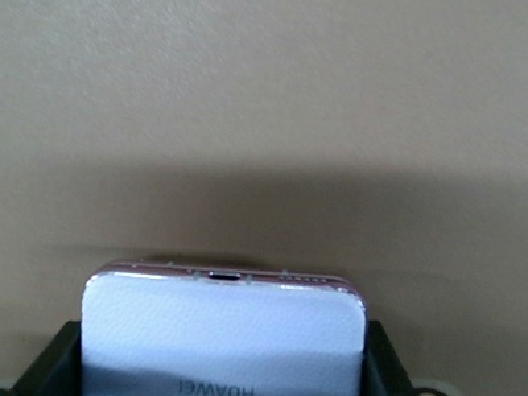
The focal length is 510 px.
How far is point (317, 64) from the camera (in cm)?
16.0
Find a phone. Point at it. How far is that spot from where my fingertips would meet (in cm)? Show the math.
Where the fingertips would meet: pixel (222, 339), depth ≈ 16.4 cm
Phone: pixel (207, 361), depth ≈ 13.2 cm
Ahead = object depth - fingertip depth = 13.2 - 16.4 = -3.2 cm
Right of the fingertips ≈ -0.2 cm
Down from the fingertips ≈ -0.6 cm
Total distance = √(ahead² + right² + down²) = √((-3.2)² + (-0.2)² + (-0.6)²) = 3.3 cm
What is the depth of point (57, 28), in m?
0.157
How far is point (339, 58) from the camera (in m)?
0.160
